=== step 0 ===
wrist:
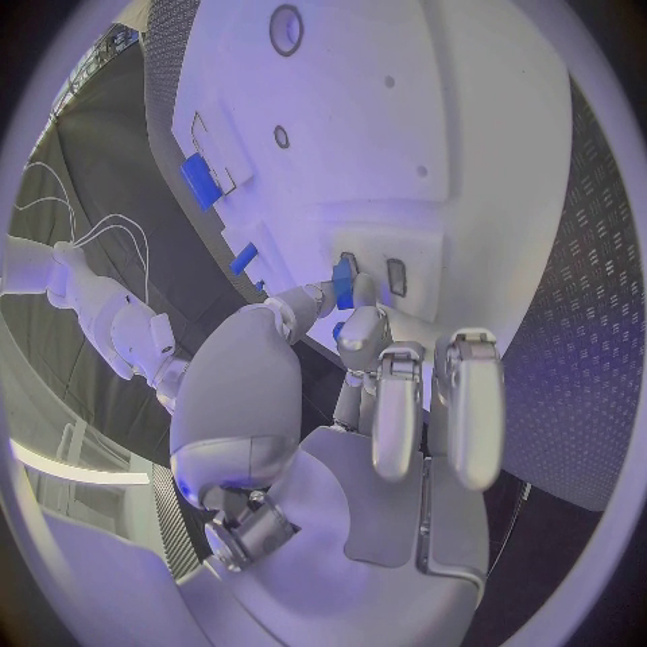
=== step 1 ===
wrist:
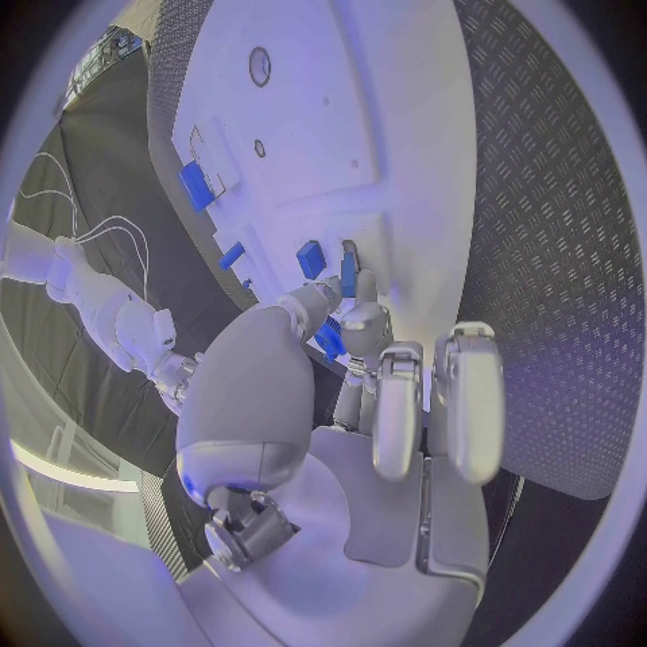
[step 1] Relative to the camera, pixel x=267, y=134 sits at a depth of 10 cm.
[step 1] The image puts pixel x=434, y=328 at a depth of 13 cm.
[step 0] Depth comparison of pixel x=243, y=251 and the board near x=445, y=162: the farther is pixel x=243, y=251.
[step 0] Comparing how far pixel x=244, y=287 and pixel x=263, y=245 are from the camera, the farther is pixel x=244, y=287.
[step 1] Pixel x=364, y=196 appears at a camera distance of 10 cm.
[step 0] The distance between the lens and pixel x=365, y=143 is 6 cm.
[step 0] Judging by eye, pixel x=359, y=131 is 6 cm from the camera.
